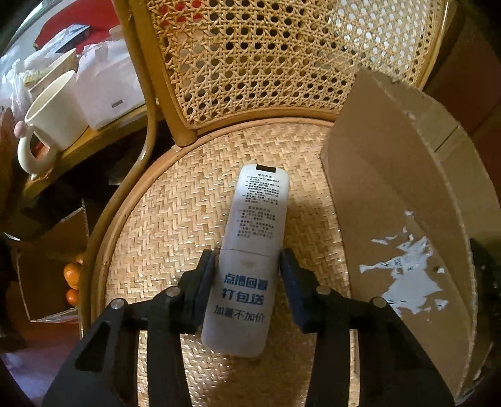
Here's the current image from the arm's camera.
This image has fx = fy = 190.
1. Which way should the cardboard box at x=391, y=219 slide to reach the nearer side edge of the photo, right or left?
(a) left
(b) right
(b)
2. Which way should the cardboard box at x=391, y=219 slide to get closer to the centre of the photo, left or right?
(a) right
(b) left
(b)
